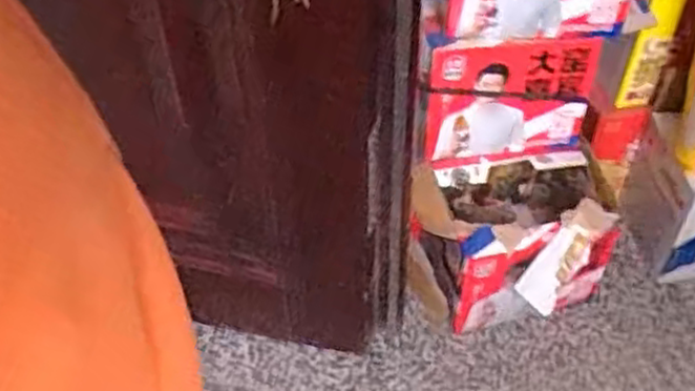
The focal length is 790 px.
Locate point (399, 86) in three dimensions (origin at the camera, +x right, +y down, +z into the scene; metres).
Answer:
(0.073, -0.145, 1.054)

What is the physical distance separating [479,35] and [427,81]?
11.5cm

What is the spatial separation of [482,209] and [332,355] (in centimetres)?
36.1

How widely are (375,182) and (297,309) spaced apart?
0.356m

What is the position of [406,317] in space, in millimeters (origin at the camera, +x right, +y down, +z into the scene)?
(110, 217, 1403)

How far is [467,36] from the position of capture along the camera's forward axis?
116.8cm

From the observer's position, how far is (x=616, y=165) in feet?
4.736

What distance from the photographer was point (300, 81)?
988mm

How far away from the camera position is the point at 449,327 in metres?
1.400

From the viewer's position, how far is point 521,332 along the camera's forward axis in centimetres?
138.9

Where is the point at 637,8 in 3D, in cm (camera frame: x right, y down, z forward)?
(47.5, -30.5, 122.9)

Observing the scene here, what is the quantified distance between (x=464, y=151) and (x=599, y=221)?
0.264m

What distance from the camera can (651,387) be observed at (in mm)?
1308

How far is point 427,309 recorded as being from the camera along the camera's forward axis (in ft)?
4.567

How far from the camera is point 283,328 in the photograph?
4.556ft

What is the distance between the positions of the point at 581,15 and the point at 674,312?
2.006 feet

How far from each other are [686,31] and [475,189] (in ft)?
1.450

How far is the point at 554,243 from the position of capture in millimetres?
1214
